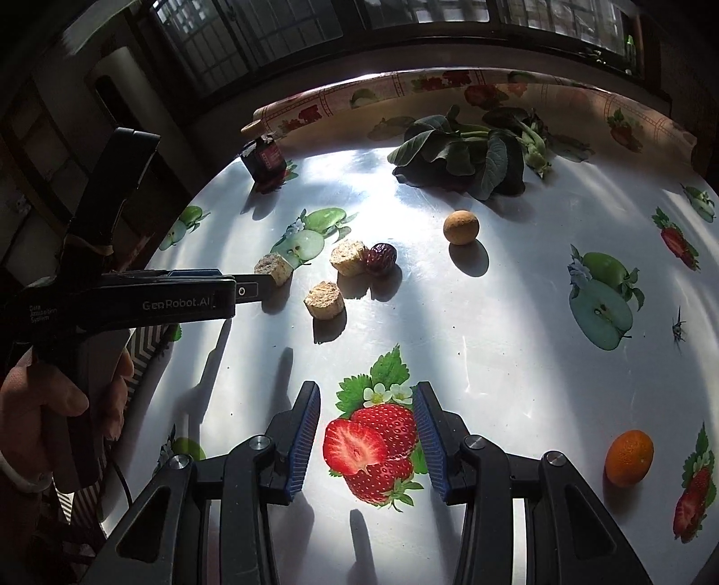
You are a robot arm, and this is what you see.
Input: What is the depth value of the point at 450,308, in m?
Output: About 0.180 m.
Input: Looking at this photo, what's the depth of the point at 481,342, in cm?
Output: About 16.3 cm.
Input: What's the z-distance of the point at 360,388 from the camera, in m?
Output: About 0.170 m.
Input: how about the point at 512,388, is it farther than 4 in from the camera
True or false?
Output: True.
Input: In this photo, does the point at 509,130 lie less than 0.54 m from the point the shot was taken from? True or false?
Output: True.
